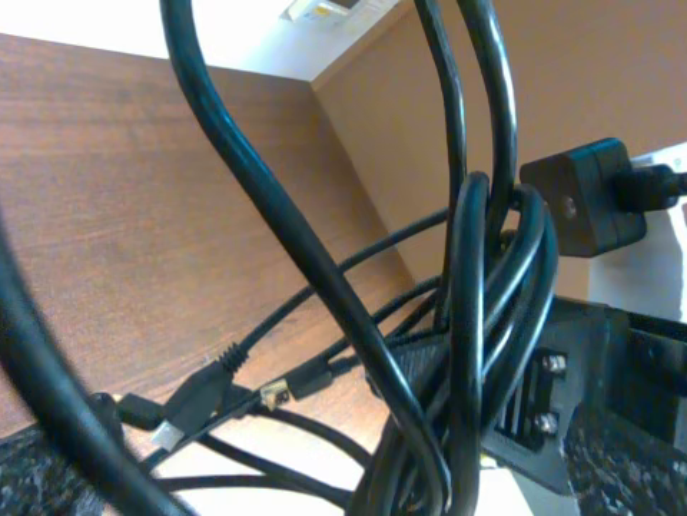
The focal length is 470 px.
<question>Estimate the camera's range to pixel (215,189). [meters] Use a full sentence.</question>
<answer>Relative to the camera, pixel (215,189) sits at a depth of 0.634 m.</answer>
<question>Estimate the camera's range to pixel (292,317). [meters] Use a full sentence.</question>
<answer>Relative to the camera, pixel (292,317) sits at a depth of 0.642 m.</answer>
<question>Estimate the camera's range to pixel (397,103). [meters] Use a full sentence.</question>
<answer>Relative to the camera, pixel (397,103) sits at a depth of 0.899 m.</answer>
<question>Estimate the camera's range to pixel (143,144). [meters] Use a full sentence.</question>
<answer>Relative to the camera, pixel (143,144) sits at a depth of 0.574 m.</answer>
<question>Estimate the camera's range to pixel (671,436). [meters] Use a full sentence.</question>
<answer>Relative to the camera, pixel (671,436) sits at a depth of 0.138 m.</answer>
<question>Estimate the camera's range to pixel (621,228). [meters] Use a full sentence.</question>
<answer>Relative to the camera, pixel (621,228) sits at a depth of 0.170 m.</answer>
